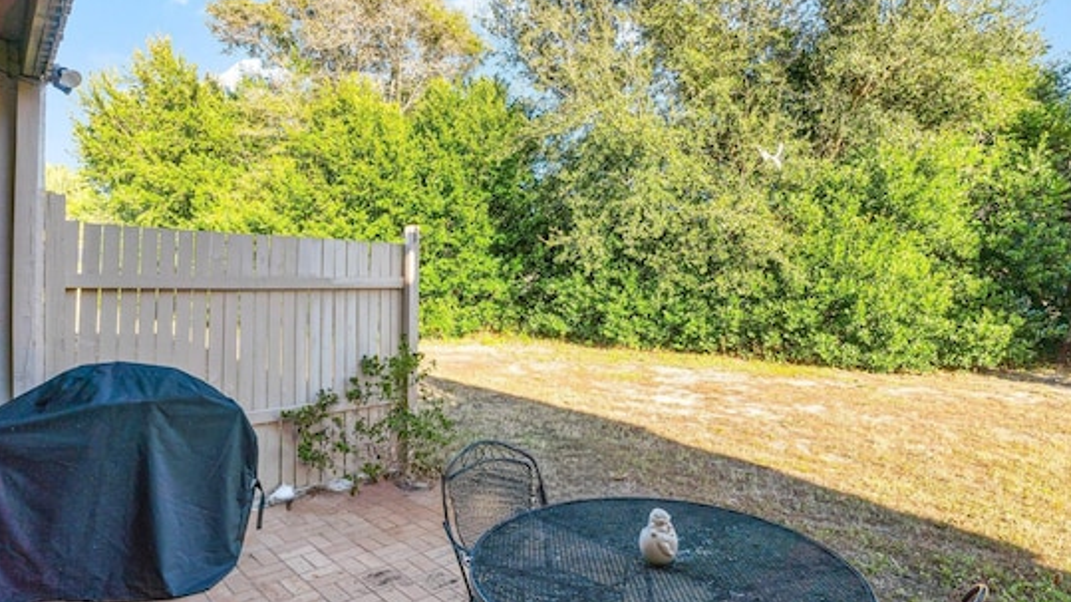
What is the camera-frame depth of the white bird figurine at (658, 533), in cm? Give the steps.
Edges: (658, 507), (658, 566)
Real size parallel to the image plane ≈ 14.6 cm
Size in pixels = 566 − 507 = 59 px
Focal length ≈ 620 px
Depth = focal length × real size ÷ size in pixels = 620 × 14.6 ÷ 59 = 153.4 cm
